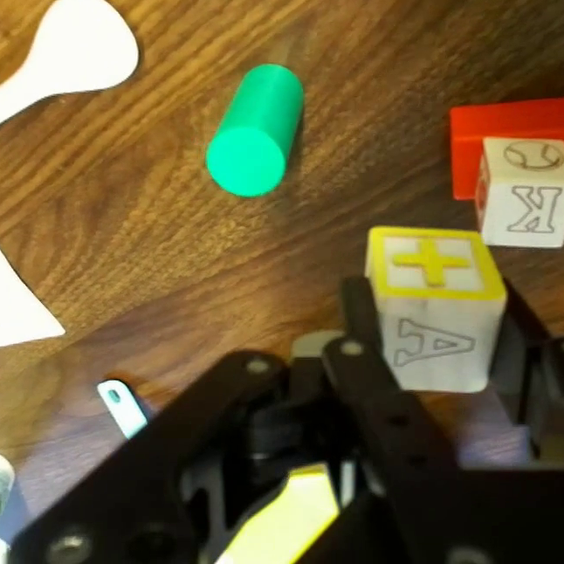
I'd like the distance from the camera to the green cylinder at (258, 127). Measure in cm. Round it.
22 centimetres

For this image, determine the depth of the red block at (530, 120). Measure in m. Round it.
0.25 metres

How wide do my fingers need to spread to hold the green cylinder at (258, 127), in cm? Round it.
3 centimetres

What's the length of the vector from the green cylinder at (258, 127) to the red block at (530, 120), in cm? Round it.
11 centimetres

